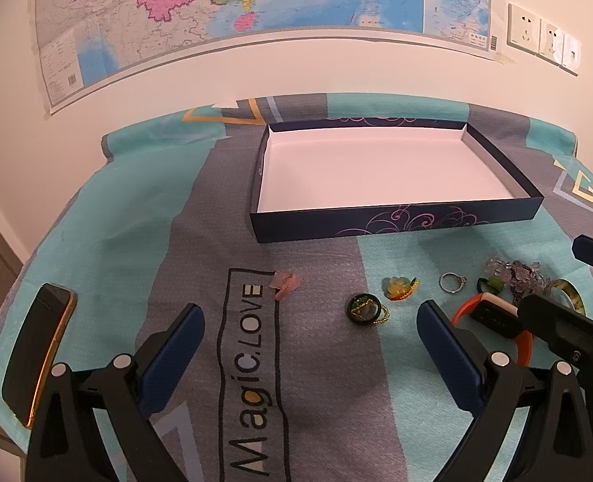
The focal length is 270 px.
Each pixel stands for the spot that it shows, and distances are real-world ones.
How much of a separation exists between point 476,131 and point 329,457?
39.5 centimetres

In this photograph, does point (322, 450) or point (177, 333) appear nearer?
point (177, 333)

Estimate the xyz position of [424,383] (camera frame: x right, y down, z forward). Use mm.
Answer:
(74, 86, 127)

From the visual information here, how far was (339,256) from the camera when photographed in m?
0.20

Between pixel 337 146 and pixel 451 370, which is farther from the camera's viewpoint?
pixel 337 146

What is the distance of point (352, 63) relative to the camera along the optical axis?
0.33m

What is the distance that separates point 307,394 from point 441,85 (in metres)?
0.47

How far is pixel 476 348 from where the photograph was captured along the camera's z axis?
68mm

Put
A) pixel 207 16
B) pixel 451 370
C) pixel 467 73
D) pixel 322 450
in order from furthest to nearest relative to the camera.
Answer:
pixel 467 73
pixel 207 16
pixel 322 450
pixel 451 370

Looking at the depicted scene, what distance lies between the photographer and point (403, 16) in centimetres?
26.8

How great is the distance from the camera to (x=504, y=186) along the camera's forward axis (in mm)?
236

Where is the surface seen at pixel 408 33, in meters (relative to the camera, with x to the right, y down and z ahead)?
(0.169, -0.320, 0.288)

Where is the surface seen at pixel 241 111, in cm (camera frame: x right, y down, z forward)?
(-9.0, -20.5, 38.0)

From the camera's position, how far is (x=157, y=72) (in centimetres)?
33.9

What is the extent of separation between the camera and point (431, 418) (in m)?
0.11

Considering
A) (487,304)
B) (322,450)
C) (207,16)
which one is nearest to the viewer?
(322,450)

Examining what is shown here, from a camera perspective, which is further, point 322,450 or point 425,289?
point 425,289

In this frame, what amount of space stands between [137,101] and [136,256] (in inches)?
13.53

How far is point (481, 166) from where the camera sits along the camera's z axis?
27.4 centimetres

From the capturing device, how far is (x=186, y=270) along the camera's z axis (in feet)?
0.66

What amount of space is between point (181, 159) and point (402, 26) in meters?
0.39

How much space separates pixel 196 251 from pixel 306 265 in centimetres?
9.5

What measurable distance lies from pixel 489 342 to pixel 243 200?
0.808ft
